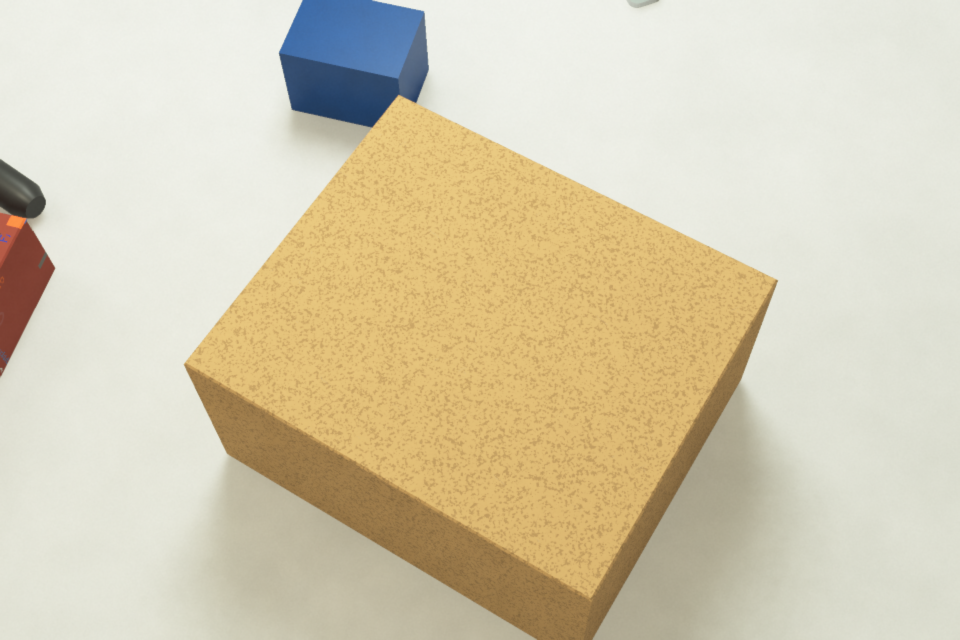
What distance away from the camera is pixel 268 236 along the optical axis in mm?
612

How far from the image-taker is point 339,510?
528mm

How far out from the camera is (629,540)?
45.5cm

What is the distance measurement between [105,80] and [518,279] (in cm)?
28.2

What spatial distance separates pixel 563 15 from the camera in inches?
26.52

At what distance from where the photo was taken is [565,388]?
474 mm

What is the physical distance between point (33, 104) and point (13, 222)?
11.0 cm

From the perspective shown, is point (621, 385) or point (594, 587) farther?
point (621, 385)

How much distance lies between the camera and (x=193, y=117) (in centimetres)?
64.6

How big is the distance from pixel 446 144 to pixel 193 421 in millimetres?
166

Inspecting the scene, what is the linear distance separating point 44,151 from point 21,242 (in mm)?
86

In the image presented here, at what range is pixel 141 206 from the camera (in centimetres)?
62.1

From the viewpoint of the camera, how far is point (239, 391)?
476 millimetres

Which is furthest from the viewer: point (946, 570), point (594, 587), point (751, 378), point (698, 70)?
point (698, 70)

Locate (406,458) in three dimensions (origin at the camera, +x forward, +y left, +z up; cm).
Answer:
(46.2, 2.6, -4.9)

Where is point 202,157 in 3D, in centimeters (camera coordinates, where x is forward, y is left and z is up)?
(63.4, 13.6, 8.0)

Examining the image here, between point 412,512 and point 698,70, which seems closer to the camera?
point 412,512
